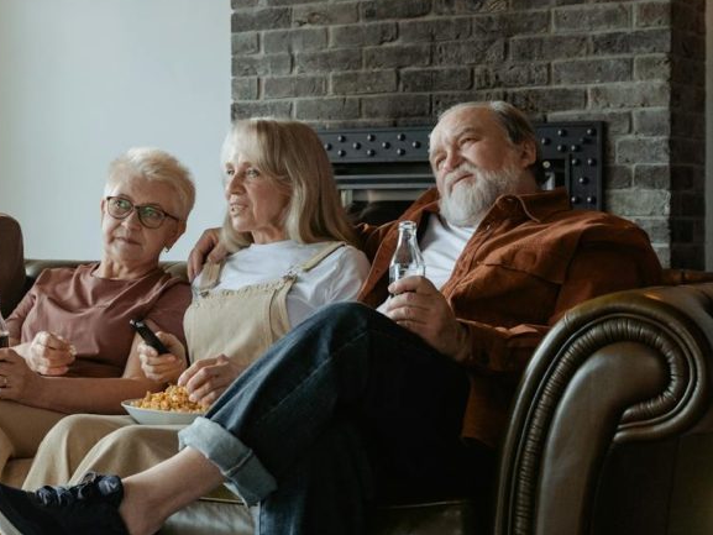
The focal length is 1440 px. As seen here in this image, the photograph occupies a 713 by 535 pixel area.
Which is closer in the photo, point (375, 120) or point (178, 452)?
point (178, 452)

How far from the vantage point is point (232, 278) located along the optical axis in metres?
2.89

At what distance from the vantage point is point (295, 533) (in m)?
2.22

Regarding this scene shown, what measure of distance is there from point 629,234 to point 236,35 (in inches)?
97.9

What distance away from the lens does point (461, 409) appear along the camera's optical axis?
7.88 ft

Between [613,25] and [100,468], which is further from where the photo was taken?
[613,25]

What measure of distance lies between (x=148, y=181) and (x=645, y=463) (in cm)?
117

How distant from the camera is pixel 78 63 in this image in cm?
540

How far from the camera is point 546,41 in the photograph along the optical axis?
434cm

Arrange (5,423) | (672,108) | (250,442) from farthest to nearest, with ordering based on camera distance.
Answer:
(672,108)
(5,423)
(250,442)

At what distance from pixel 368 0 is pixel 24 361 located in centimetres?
227

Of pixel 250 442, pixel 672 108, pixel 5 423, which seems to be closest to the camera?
pixel 250 442

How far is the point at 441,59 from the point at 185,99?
1.11 meters

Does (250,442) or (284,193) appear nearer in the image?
(250,442)

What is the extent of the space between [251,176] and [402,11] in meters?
1.81

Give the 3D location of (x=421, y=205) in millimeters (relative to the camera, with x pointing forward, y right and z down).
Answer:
(3084, 134, -130)

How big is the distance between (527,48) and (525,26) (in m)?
0.07

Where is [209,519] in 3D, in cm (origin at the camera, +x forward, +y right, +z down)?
(243, -25, 42)

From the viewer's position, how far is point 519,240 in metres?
2.66

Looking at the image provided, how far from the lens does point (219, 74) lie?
5112mm

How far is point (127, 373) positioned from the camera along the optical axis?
2868 mm

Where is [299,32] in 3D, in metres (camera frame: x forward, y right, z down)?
(4.72, -0.19, -0.77)

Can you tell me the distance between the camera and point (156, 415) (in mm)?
2495
